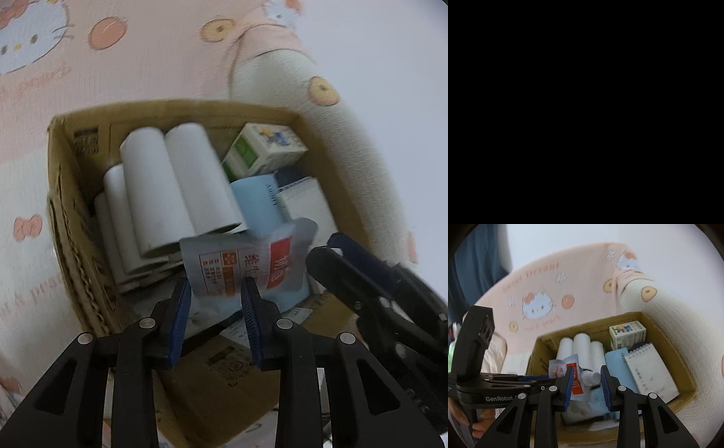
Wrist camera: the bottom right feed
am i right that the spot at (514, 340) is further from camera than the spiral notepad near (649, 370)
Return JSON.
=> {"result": true}
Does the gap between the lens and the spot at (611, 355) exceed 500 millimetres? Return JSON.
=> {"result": false}
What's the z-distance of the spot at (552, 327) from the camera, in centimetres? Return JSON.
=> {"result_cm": 52.2}
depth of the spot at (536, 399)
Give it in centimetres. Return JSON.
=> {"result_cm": 6.5}
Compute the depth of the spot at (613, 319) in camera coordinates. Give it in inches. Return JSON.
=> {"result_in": 11.1}
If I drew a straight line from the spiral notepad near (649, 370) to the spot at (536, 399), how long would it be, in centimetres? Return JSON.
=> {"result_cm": 19.7}
